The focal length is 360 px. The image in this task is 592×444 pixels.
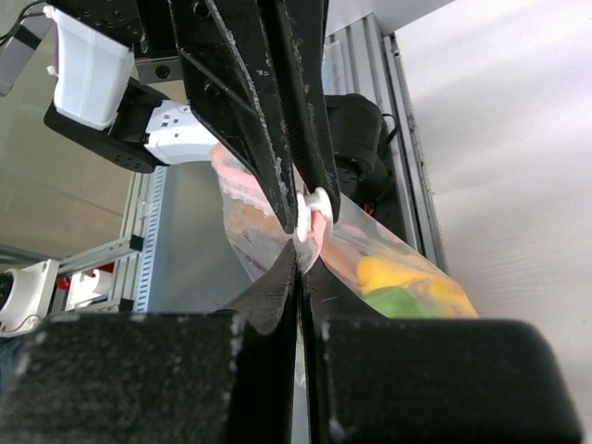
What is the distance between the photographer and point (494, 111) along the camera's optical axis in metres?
0.42

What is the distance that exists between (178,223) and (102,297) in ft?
0.73

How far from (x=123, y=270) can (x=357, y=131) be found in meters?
0.54

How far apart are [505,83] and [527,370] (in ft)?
1.60

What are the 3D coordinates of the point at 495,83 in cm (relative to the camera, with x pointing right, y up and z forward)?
(23.6, 17.0, 43.2)

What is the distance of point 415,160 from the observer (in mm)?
452

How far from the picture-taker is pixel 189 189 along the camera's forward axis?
0.67 metres

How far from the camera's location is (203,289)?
0.56 metres

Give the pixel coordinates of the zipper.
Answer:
(320, 228)

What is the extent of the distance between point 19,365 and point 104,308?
0.71 meters

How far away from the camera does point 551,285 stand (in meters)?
0.32

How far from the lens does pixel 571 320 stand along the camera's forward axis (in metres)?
0.31

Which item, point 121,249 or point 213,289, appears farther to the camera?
point 121,249

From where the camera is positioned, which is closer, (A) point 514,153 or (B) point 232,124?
(B) point 232,124

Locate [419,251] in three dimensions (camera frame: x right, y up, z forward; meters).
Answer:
(0.133, -0.029, 0.404)

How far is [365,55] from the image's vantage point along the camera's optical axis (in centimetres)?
55.3

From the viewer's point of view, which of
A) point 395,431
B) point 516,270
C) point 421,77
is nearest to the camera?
point 395,431

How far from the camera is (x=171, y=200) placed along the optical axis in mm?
684
